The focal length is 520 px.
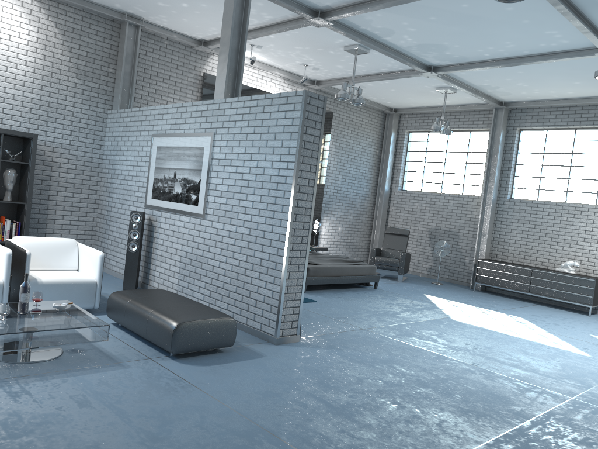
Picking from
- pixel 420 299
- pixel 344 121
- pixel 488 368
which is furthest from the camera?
pixel 344 121

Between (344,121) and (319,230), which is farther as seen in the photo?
(344,121)

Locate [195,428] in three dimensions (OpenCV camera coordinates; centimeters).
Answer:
(-62, 123, 311)

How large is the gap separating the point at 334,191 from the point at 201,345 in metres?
8.04

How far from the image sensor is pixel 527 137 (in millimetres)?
10925

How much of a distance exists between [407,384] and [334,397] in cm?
81

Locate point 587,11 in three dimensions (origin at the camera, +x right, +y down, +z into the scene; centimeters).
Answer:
(334, -247, 600)

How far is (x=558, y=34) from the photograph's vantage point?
268 inches

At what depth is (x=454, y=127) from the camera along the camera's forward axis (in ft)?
39.1

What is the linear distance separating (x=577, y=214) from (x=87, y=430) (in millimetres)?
9696

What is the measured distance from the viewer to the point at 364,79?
10.0 meters

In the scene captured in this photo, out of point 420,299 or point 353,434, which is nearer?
point 353,434

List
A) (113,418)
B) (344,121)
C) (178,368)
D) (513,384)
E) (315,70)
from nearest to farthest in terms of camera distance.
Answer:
1. (113,418)
2. (178,368)
3. (513,384)
4. (315,70)
5. (344,121)

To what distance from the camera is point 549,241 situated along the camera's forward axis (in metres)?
10.3

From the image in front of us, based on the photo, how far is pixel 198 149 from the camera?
6260mm

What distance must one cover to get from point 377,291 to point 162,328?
5.54 meters

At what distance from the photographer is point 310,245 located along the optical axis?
11.2m

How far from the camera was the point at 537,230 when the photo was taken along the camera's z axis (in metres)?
10.5

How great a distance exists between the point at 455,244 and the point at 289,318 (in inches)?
297

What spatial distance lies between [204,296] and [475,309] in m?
4.77

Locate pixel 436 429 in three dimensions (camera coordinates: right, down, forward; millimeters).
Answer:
(932, 1391, 3510)

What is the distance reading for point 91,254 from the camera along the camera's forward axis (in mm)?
5563

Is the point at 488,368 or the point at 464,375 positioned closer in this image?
the point at 464,375
